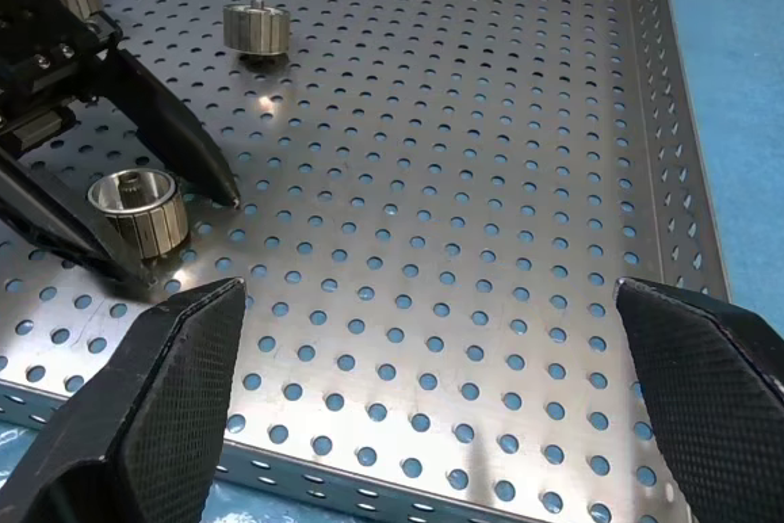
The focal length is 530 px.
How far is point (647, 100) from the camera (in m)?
0.268
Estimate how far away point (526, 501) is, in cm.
15.8
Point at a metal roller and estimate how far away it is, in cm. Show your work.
Location: (138, 198)
Edge pixels: (115, 174), (180, 241)
Apparent span = √((180 - 115)² + (241 - 174)²) = 93 px
Real span ≈ 3.7 cm
Distance from the camera = focal length × real span / apparent span = 530 × 3.7 / 93 = 21.1 cm
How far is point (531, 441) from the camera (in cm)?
17.1
